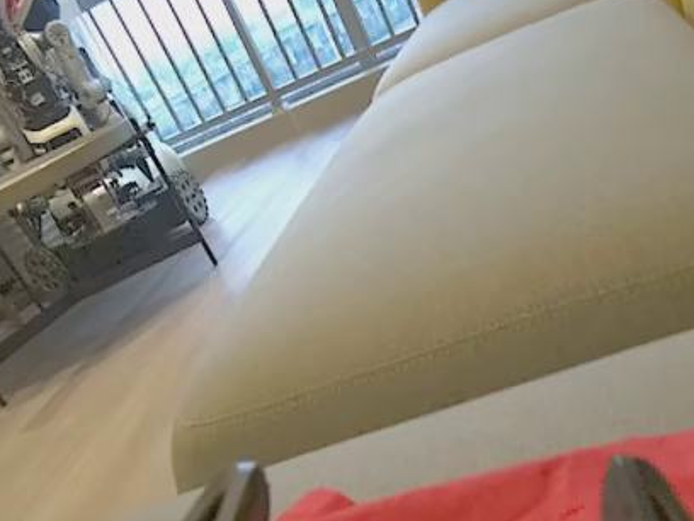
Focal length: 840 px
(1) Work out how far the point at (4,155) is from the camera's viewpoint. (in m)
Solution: 2.563
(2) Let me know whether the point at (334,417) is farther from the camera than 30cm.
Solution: yep
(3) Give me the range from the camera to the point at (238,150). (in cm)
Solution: 336.1
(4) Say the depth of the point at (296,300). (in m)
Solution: 0.737
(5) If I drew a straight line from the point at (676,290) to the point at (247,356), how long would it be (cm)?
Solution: 33.6
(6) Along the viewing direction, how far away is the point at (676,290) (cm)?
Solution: 54.4
